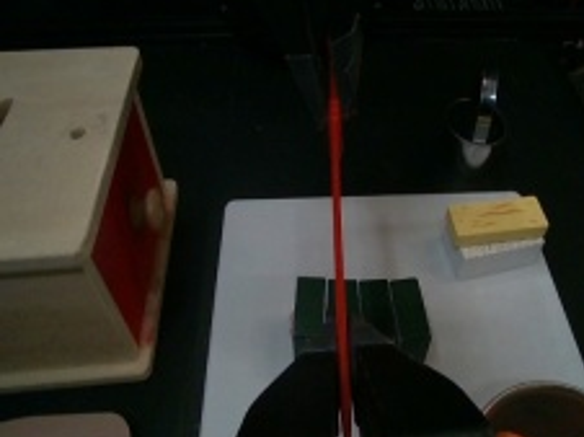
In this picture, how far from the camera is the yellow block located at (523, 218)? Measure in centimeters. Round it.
That's 32 cm.
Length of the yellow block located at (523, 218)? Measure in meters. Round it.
Looks like 0.08 m.
